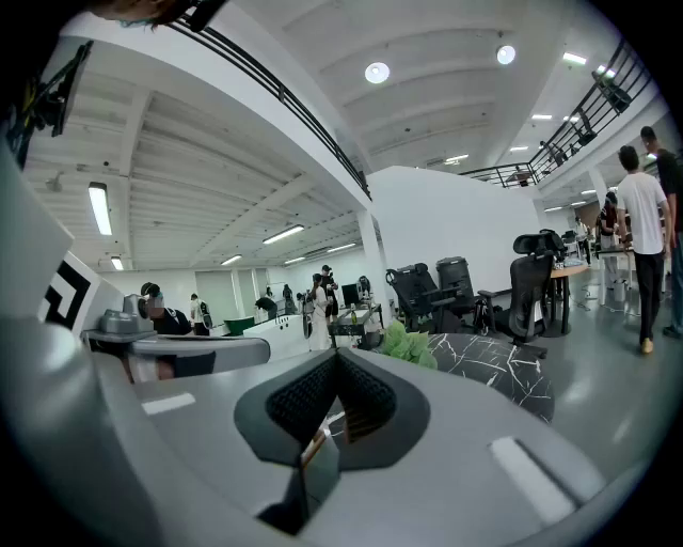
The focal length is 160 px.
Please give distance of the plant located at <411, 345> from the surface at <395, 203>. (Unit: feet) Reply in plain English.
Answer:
Straight line: 13 ft.
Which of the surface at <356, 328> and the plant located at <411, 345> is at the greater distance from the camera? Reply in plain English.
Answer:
The surface at <356, 328> is deeper.
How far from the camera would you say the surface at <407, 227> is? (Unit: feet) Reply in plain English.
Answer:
Depth: 11 ft.
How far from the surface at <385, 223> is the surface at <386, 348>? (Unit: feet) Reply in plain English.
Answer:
They're about 12 ft apart.
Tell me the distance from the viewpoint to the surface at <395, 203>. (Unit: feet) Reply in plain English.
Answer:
12 ft from the camera.
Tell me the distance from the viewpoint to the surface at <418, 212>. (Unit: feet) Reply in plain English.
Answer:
Somewhere near 11 ft.
